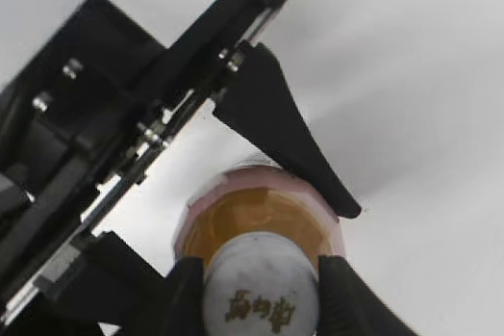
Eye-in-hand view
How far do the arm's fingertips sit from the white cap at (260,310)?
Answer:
0.015 m
